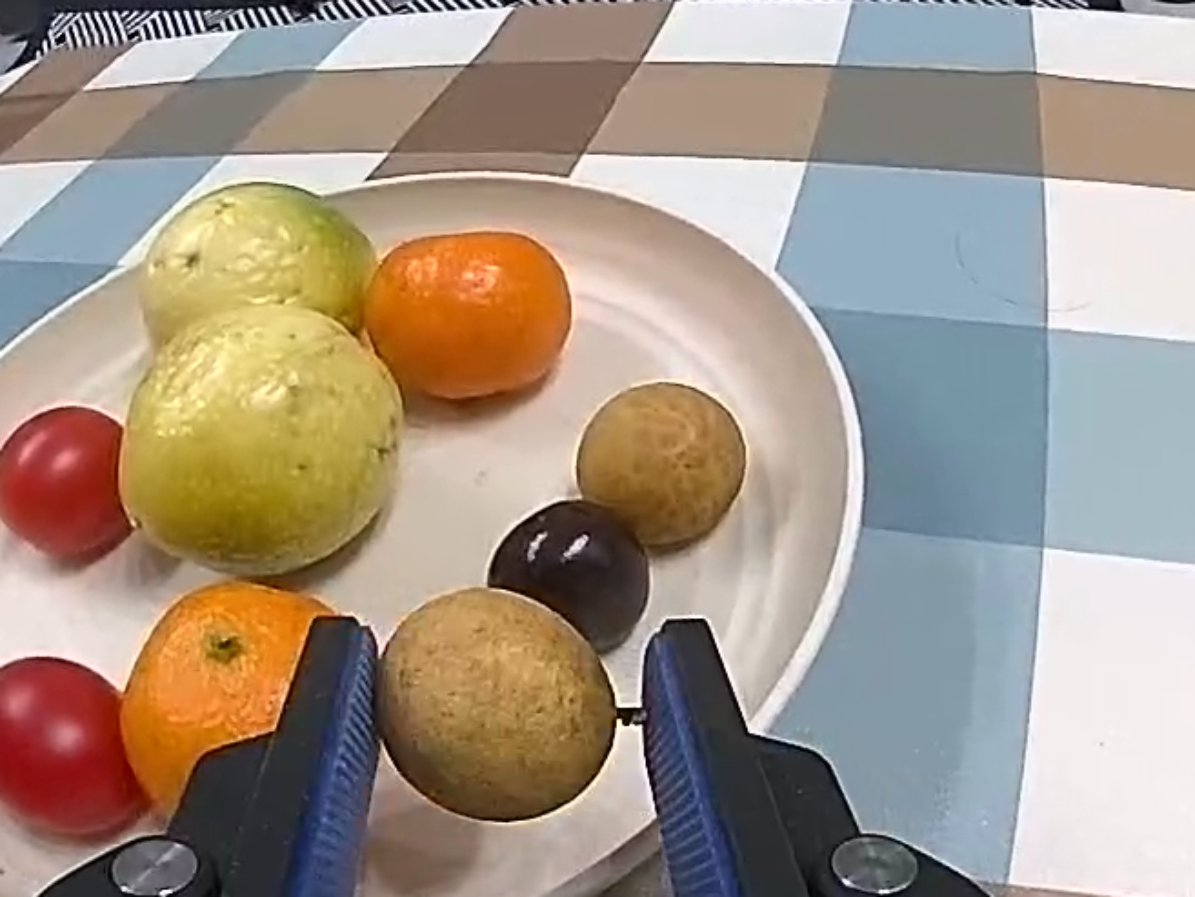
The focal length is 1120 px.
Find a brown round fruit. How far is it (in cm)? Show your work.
Location: (661, 452)
Edge pixels: (601, 409), (727, 510)
Size in pixels = √((727 - 601)² + (510 - 409)²) = 161 px
True size ≈ 2.8 cm
Distance from the camera = focal length × true size / size in pixels = 1120 × 2.8 / 161 = 19.5 cm
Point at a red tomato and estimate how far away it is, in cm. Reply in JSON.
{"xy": [46, 723], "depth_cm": 16.1}
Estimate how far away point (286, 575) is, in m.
0.214
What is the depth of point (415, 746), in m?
0.118
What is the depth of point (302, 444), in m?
0.187
